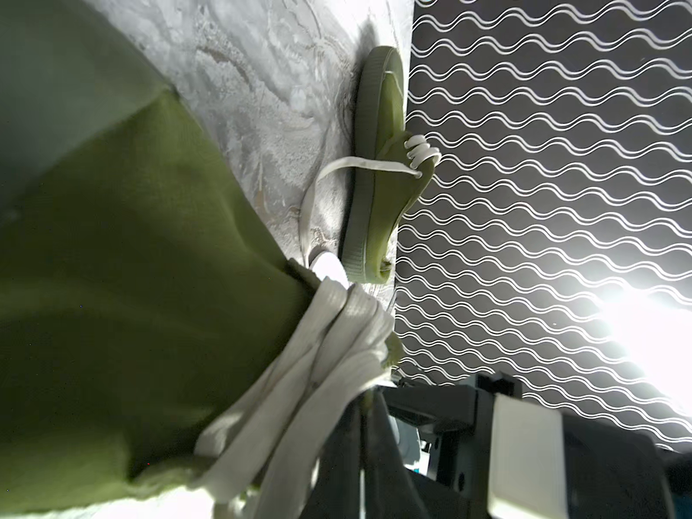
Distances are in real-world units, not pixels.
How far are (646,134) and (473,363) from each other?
1.882 ft

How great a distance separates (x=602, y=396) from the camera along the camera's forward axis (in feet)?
2.130

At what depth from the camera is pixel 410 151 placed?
1.001ft

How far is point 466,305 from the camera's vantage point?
0.710m

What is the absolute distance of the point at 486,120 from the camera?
1.856 ft

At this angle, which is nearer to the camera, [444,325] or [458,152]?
[458,152]

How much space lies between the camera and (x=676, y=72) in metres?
0.439

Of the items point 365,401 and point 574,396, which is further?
point 574,396

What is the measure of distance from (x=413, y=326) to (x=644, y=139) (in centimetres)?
59.8

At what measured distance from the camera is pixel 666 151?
474mm

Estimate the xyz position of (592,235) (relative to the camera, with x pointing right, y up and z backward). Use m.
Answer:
(0.502, 0.046, -0.557)

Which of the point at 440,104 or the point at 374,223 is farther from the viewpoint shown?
the point at 440,104

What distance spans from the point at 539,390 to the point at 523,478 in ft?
2.443

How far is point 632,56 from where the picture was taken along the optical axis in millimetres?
454

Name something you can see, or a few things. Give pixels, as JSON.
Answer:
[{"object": "white laces", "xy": [315, 373]}]

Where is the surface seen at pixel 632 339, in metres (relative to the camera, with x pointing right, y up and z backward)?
(0.614, -0.161, -0.588)

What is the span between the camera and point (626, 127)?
48.5cm

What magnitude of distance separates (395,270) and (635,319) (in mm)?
519
